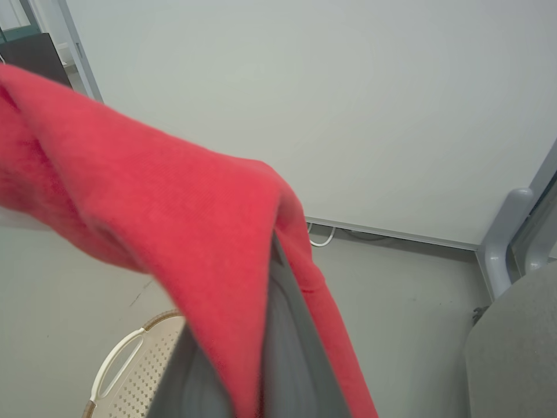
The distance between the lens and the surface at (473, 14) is 41.8 cm.
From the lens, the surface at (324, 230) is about 82.6 cm away.
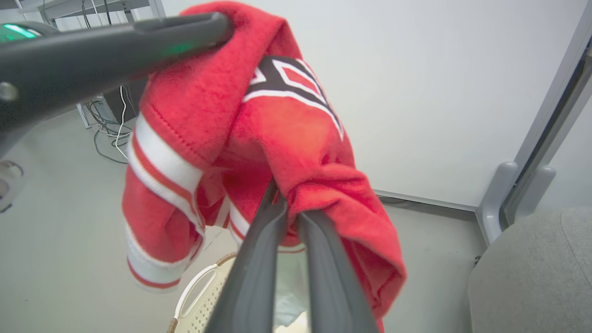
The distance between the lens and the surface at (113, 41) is 6.1 cm.
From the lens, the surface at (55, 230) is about 80.1 cm away.
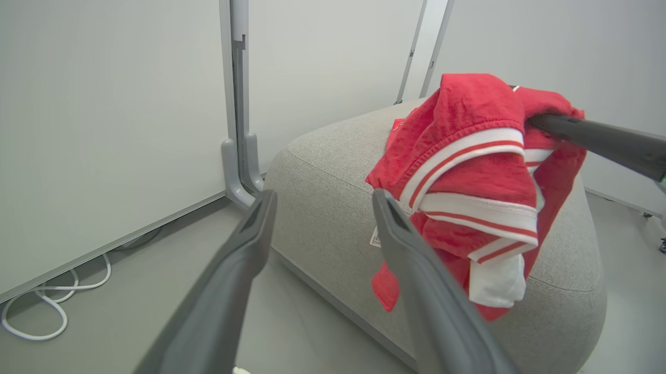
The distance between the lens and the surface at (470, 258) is 18.9 cm.
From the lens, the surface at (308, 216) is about 44.5 cm away.
